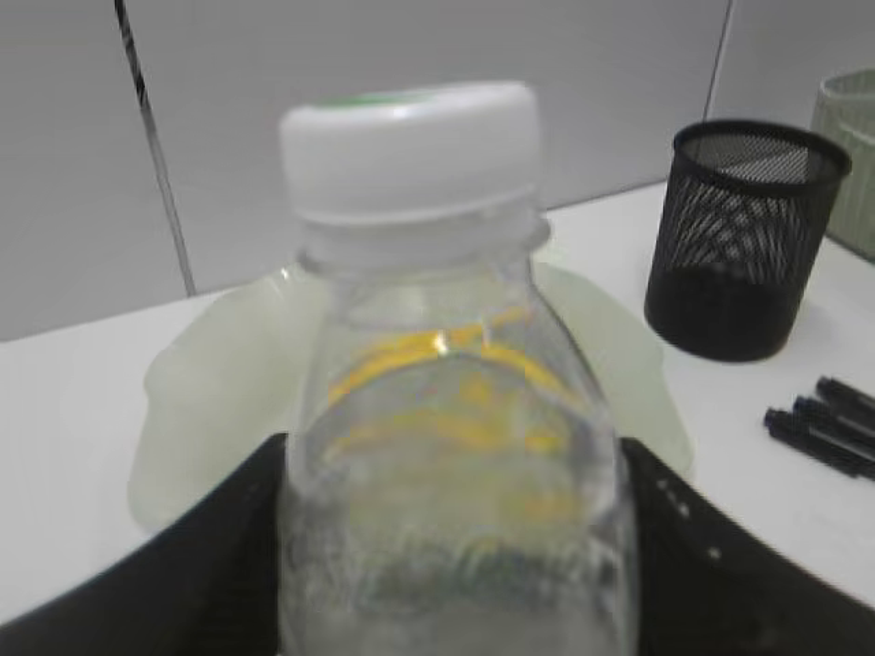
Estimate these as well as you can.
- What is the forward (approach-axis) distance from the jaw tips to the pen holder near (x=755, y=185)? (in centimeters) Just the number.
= 21
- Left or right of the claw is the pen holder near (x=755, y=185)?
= right
